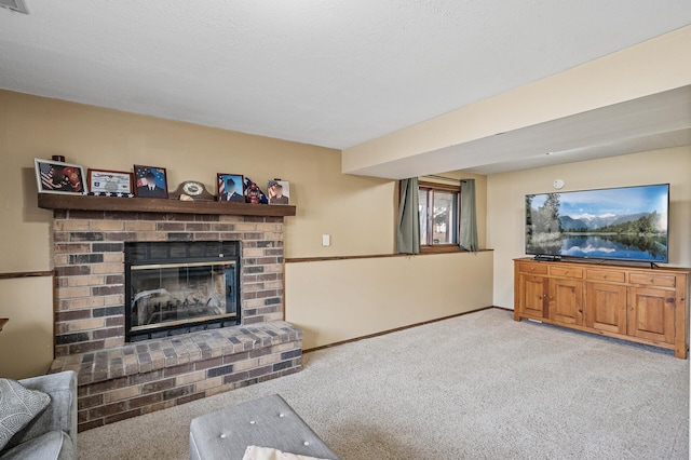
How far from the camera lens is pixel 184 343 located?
8.72 ft

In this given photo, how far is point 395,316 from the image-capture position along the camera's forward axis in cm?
421

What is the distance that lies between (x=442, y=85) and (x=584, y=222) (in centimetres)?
321

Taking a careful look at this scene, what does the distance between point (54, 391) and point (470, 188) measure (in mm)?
4952

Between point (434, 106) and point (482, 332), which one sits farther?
point (482, 332)

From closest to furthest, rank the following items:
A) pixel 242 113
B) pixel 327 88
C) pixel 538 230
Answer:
pixel 327 88 → pixel 242 113 → pixel 538 230

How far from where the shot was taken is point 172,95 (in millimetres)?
2371

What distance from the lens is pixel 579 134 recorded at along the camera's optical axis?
2.40 metres

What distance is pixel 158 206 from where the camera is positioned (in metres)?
2.64

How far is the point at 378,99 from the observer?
94.9 inches

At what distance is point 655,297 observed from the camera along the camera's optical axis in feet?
11.4

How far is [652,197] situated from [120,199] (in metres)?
5.16

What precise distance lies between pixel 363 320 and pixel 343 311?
0.30m

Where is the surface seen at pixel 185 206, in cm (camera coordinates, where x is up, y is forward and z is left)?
(19, 275, 131)

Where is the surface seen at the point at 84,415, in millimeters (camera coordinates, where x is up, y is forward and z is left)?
(-1175, 2139, 1654)

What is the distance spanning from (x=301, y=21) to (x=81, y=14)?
3.17ft

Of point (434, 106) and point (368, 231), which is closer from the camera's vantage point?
point (434, 106)

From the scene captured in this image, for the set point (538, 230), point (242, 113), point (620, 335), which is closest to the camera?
point (242, 113)

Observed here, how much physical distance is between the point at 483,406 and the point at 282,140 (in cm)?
291

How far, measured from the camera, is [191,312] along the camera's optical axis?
3008 millimetres

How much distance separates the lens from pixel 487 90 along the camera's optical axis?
223cm

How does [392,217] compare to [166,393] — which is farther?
[392,217]

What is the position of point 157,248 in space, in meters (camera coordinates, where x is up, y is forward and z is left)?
(-0.16, 2.82, 1.58)
